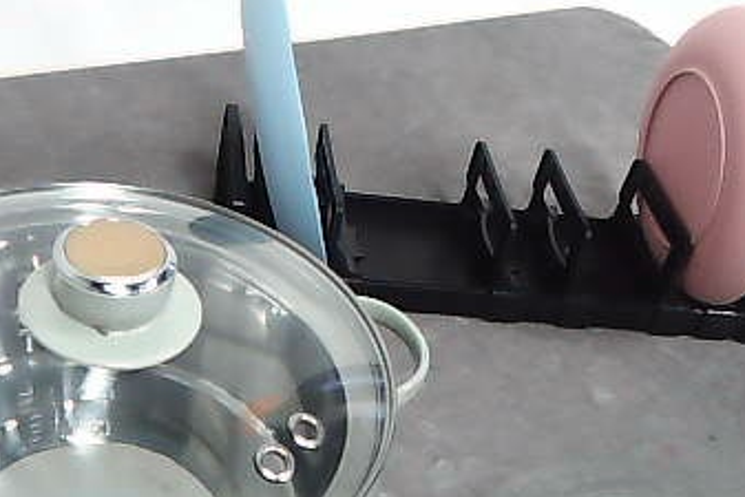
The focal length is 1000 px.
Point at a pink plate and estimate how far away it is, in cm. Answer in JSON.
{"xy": [719, 133], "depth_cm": 63.8}
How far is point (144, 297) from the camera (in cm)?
36.8
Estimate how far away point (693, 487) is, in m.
0.631
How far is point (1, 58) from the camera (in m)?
0.815
